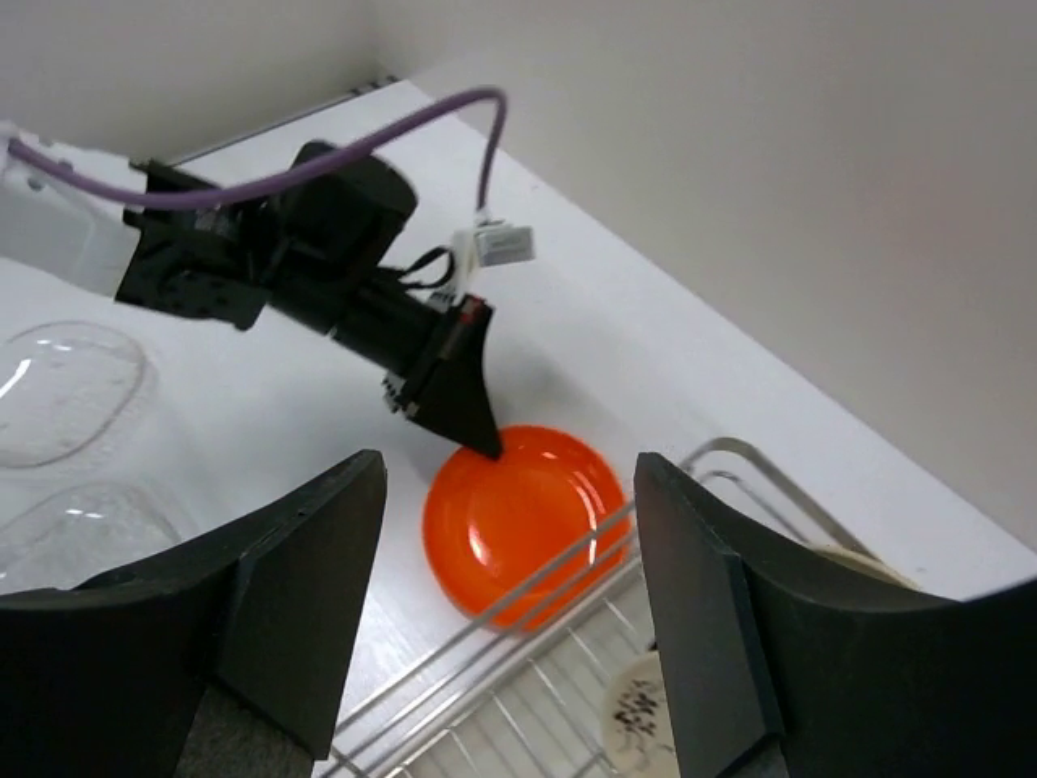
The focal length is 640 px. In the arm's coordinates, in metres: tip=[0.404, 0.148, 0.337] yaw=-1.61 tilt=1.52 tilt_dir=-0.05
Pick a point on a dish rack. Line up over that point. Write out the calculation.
Dish rack: at (498, 704)
Where the gripper would land: (506, 713)
Gap right in the picture ≈ -0.005 m
Gap up in the picture ≈ 0.006 m
Picture right, in the arm's axes = (cos(yaw), sin(yaw)) = (cos(-1.61), sin(-1.61)) = (-0.039, -0.999)
Picture up, in the arm's axes = (-sin(yaw), cos(yaw)) = (0.999, -0.039)
Move = gap right · picture right + gap up · picture up = -0.005 · (-0.039, -0.999) + 0.006 · (0.999, -0.039) = (0.006, 0.005) m
Goal = tip + move = (0.404, 0.148) + (0.006, 0.005) = (0.410, 0.153) m
Distance to move = √(0.006² + 0.005²) = 0.008 m
Lined up already (within 0.02 m)? 0.008 < 0.02, so yes
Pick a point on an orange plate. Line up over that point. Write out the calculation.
Orange plate: at (503, 517)
Where the gripper would land: (506, 713)
Gap right in the picture ≈ -0.006 m
Gap up in the picture ≈ 0.137 m
Picture right, in the arm's axes = (cos(yaw), sin(yaw)) = (cos(-1.61), sin(-1.61)) = (-0.039, -0.999)
Picture up, in the arm's axes = (-sin(yaw), cos(yaw)) = (0.999, -0.039)
Move = gap right · picture right + gap up · picture up = -0.006 · (-0.039, -0.999) + 0.137 · (0.999, -0.039) = (0.137, 0.001) m
Goal = tip + move = (0.404, 0.148) + (0.137, 0.001) = (0.541, 0.149) m
Distance to move = √(0.137² + 0.001²) = 0.137 m
Lined up already (within 0.02 m)? 0.137 ≥ 0.02, so no
